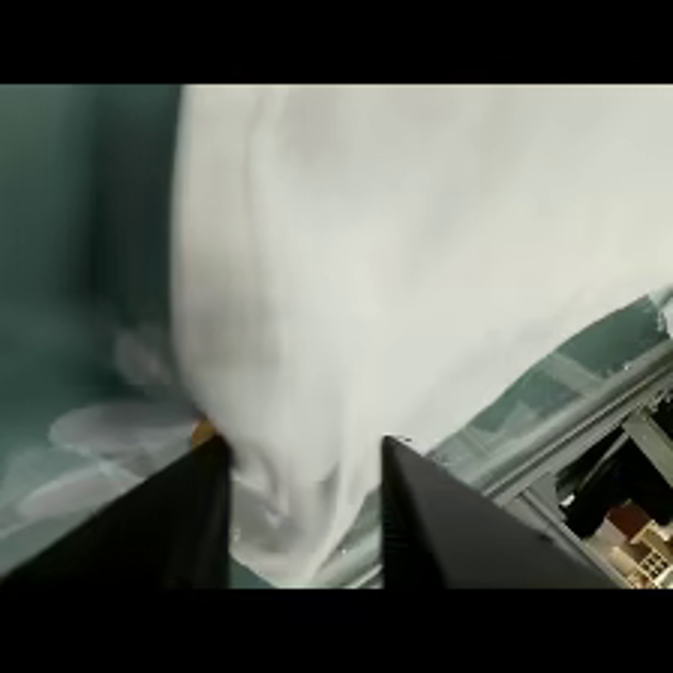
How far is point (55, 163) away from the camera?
0.343 ft

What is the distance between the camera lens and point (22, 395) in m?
0.133

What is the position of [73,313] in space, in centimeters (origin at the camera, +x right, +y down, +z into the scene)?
(-4.2, -0.6, 12.7)

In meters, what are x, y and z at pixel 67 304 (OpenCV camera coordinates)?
(-0.042, -0.007, 0.125)

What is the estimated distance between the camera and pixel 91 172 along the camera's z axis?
109 mm

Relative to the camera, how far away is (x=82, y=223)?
115mm

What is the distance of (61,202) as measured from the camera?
0.110 meters

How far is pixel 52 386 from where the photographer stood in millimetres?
136

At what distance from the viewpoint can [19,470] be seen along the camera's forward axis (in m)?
0.147

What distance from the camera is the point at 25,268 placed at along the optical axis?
114mm

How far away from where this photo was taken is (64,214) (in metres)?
0.112

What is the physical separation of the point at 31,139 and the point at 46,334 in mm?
39

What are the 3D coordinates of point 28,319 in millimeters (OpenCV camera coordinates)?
(-48, -5, 122)

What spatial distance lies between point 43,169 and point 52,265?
18 millimetres
